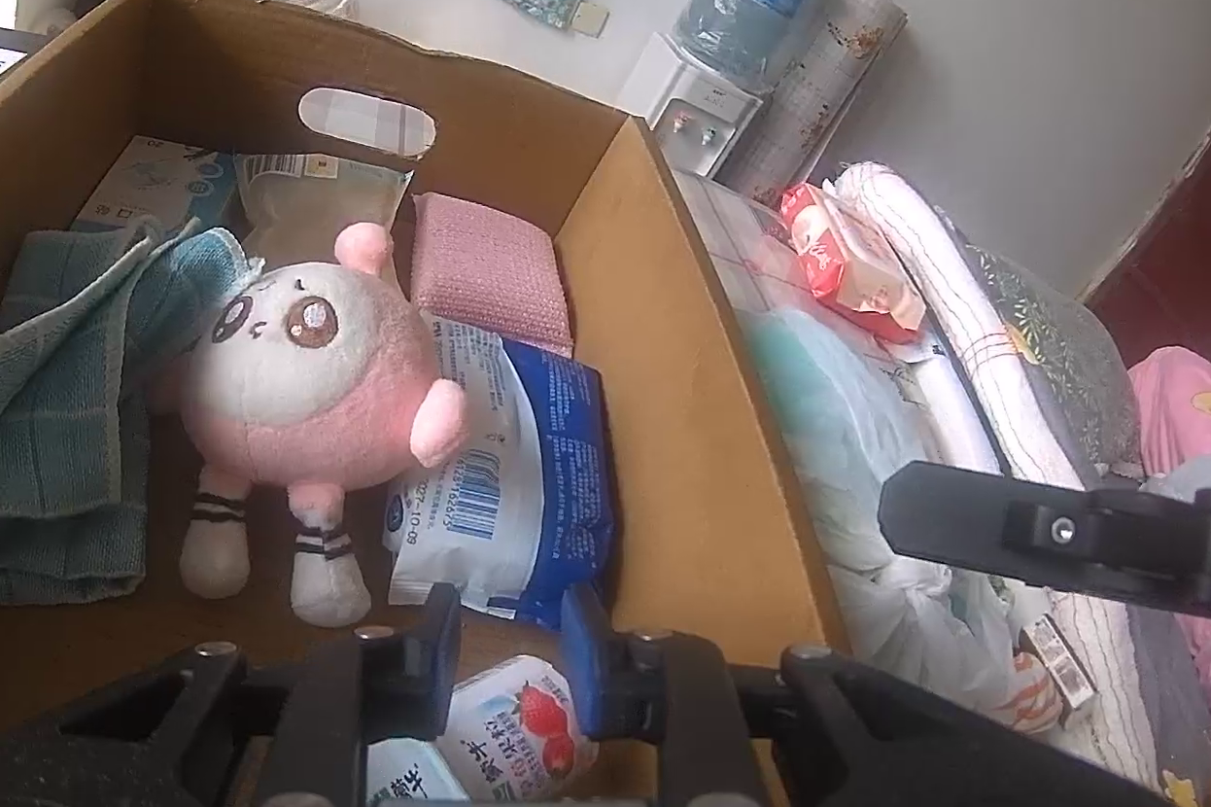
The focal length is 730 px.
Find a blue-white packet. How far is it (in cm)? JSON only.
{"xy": [526, 478], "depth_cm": 26.7}
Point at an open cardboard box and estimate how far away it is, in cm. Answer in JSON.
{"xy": [702, 277], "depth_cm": 26.9}
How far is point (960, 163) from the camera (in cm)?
196.8
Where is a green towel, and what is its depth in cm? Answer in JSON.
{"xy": [30, 430], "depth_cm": 19.0}
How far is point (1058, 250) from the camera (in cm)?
219.0
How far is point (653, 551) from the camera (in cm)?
25.5
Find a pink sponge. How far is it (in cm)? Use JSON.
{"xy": [487, 264], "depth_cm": 36.8}
